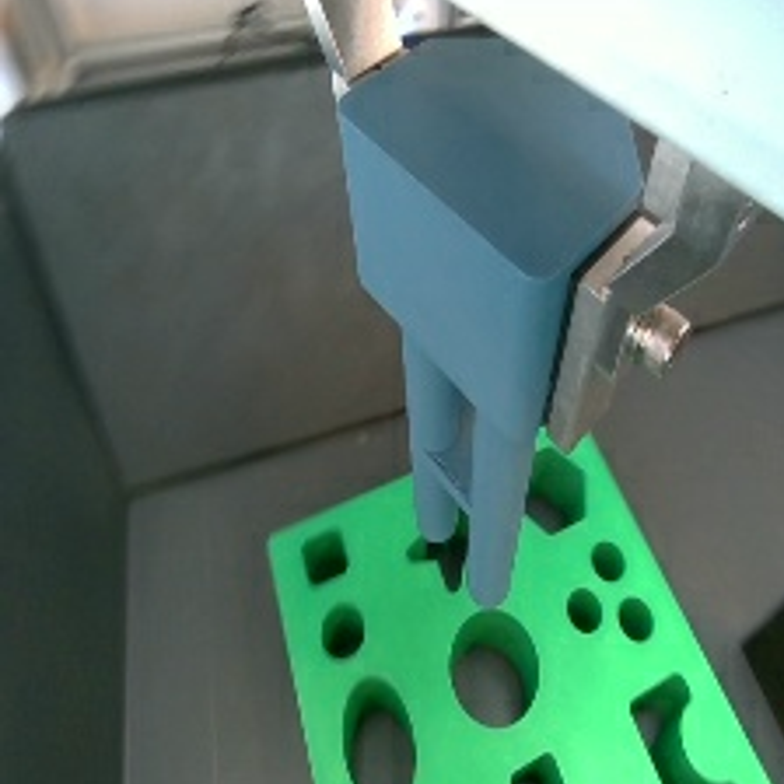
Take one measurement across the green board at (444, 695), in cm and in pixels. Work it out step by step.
Real size: about 23.3 cm
Opposite edges: (304, 725), (695, 642)
Apparent size = sqrt((695 - 304)^2 + (725 - 642)^2) = 400 px
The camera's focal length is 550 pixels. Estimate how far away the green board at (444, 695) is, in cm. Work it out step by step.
Depth = focal length * real size / apparent size = 550 * 23.3 / 400 = 32.0 cm
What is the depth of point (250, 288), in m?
0.414
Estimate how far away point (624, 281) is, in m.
0.110
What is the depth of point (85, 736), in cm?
31.5
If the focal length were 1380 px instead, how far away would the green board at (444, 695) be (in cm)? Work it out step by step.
Depth = focal length * real size / apparent size = 1380 * 23.3 / 400 = 80.4 cm
